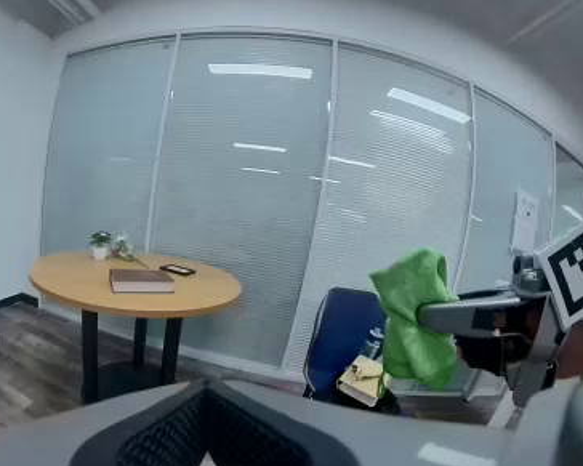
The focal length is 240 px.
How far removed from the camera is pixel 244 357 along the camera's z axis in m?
1.534

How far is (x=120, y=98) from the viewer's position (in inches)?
55.25

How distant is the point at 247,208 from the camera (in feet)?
5.014

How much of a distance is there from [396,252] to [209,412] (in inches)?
67.77

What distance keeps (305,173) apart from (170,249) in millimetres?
1007

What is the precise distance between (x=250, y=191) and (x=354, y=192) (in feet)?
2.154

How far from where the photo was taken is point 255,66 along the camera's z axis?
152.7cm

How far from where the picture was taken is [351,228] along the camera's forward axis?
1.603 meters

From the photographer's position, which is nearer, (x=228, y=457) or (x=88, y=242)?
(x=228, y=457)

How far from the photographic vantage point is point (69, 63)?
1.326 m

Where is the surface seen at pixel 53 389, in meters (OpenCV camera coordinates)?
(-1.182, 0.817, 0.680)

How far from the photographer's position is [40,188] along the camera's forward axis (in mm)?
1289

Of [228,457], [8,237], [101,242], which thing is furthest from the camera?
[8,237]

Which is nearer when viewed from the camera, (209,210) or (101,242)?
(101,242)

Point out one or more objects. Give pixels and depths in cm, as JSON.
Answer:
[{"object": "book", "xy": [140, 281], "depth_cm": 68.0}]

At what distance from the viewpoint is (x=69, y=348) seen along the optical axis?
1.028m

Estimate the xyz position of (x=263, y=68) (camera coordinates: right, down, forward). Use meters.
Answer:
(-0.125, -1.125, 1.534)

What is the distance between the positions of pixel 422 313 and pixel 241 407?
22.8 cm
